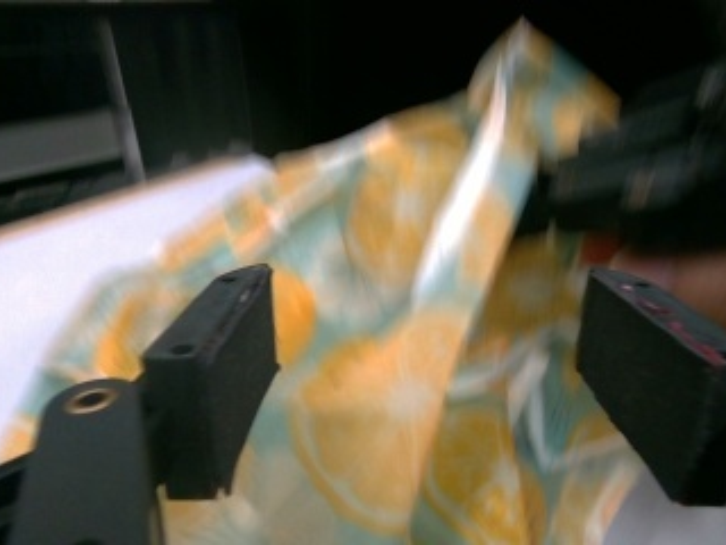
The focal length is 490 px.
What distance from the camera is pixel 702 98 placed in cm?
15.0

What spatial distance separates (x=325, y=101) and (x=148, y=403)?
135.0 centimetres

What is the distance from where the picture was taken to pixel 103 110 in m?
1.587

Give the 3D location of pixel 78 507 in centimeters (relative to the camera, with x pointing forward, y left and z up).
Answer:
(4.9, 2.8, -2.3)

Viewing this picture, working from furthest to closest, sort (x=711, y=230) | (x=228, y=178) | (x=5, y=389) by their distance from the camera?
(x=228, y=178)
(x=5, y=389)
(x=711, y=230)

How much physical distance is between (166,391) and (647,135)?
0.154 metres

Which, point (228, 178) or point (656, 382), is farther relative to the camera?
point (228, 178)

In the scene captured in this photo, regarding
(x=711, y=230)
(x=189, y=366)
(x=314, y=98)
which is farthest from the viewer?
(x=314, y=98)

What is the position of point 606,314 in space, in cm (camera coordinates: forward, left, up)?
(9.0, -4.5, -0.8)

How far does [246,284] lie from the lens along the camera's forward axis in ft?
0.310

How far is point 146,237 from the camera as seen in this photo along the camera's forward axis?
1.328 ft

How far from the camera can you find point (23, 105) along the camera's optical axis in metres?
1.469

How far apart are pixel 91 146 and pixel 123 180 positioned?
157 mm

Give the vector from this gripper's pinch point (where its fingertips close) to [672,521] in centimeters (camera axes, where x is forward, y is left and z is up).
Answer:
(10.8, -13.0, -10.8)

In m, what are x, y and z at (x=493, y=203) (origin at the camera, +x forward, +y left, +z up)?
(0.153, -0.041, 0.022)

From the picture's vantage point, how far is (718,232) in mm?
133

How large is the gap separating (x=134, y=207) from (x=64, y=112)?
1.368 metres

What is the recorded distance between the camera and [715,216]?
130 mm

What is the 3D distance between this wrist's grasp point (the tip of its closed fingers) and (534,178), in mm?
80

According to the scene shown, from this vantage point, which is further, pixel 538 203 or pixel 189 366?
pixel 538 203

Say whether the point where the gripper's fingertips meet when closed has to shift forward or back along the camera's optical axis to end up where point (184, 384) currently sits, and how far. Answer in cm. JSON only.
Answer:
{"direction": "back", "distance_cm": 4.4}

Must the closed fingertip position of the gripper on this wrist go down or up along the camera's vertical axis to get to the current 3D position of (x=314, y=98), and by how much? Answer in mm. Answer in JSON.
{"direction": "up", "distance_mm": 478}

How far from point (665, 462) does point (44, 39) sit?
178.7 cm

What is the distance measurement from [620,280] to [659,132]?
0.272 feet

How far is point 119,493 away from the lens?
0.167 ft

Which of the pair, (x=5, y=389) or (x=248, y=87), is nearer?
(x=5, y=389)

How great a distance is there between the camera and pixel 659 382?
0.248ft
